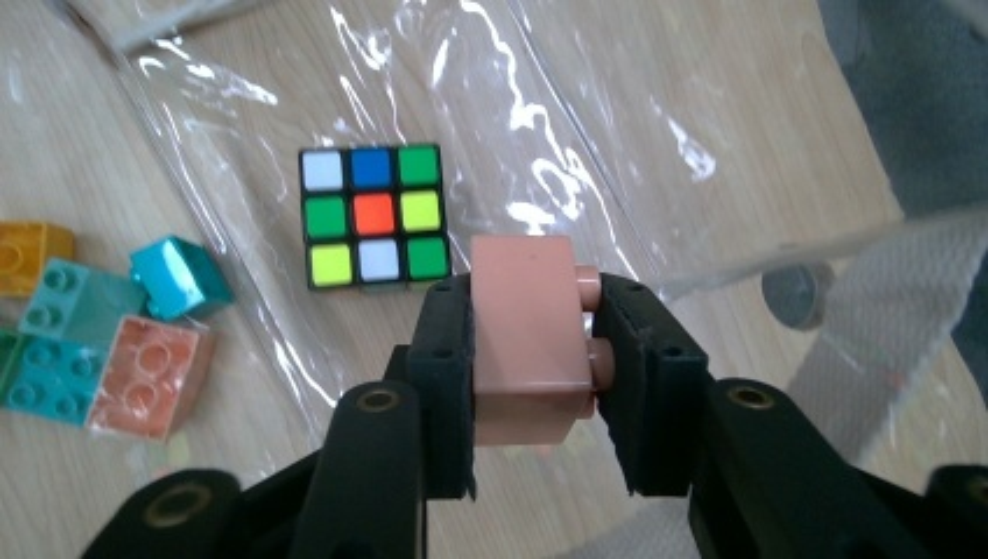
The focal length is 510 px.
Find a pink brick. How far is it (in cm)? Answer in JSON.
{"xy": [530, 338], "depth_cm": 9.1}
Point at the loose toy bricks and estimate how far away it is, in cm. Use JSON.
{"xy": [106, 338], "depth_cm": 21.5}
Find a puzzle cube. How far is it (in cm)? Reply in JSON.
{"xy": [373, 215], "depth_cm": 19.8}
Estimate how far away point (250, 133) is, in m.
0.247
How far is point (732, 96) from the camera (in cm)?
29.4
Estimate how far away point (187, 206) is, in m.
0.240
